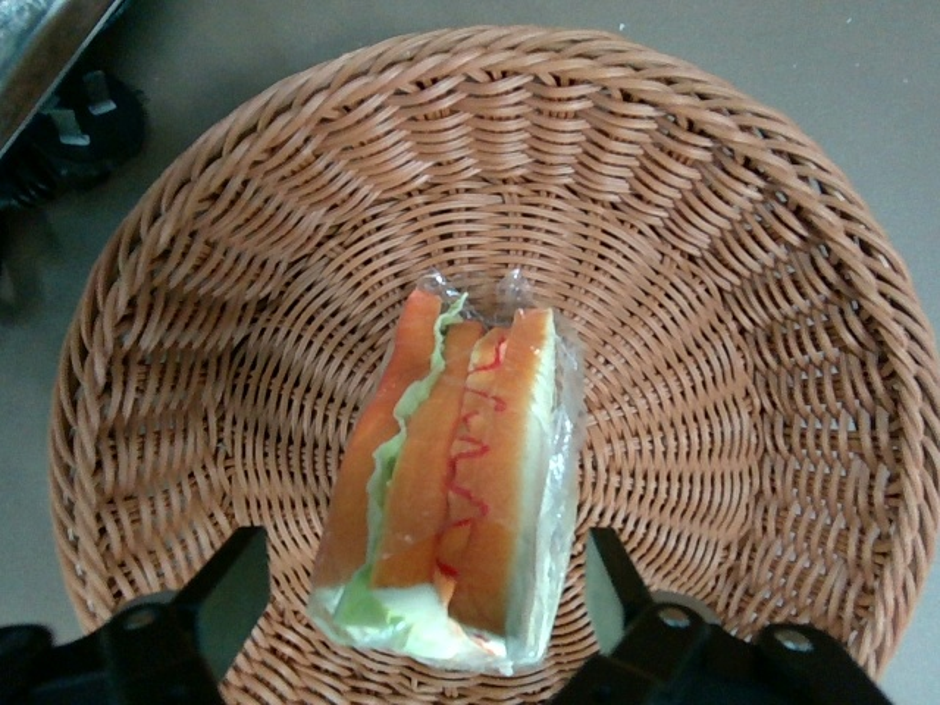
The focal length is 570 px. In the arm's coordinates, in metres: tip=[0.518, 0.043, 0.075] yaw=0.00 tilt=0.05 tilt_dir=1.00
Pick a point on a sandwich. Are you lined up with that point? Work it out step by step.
Sandwich: at (447, 492)
Going straight down, the gripper lands at: (431, 542)
Gap right in the image: about 0.005 m
Gap up in the image: about 0.028 m
Image right, in the arm's axes = (cos(yaw), sin(yaw)) = (cos(0.00), sin(0.00)) = (1.000, 0.000)
Image up, in the arm's axes = (-sin(yaw), cos(yaw)) = (0.000, 1.000)
Move = gap right * image right + gap up * image up = 0.005 * (1.000, 0.000) + 0.028 * (0.000, 1.000) = (0.005, 0.028) m
Goal = tip + move = (0.518, 0.043) + (0.005, 0.028) = (0.523, 0.071) m
Length of the move = sqrt(0.005^2 + 0.028^2) = 0.028 m
Lined up (within 0.02 m)? 0.028 >= 0.02, so no
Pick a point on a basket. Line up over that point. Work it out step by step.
Basket: at (764, 369)
Going straight down, the gripper lands at: (431, 542)
Gap right in the image: about 0.127 m
Gap up in the image: about 0.040 m
Image right, in the arm's axes = (cos(yaw), sin(yaw)) = (cos(0.00), sin(0.00)) = (1.000, 0.000)
Image up, in the arm's axes = (-sin(yaw), cos(yaw)) = (0.000, 1.000)
Move = gap right * image right + gap up * image up = 0.127 * (1.000, 0.000) + 0.040 * (0.000, 1.000) = (0.127, 0.040) m
Goal = tip + move = (0.518, 0.043) + (0.127, 0.040) = (0.645, 0.083) m
Length of the move = sqrt(0.127^2 + 0.040^2) = 0.133 m
Lined up before the move (within 0.02 m)? 0.133 >= 0.02, so no
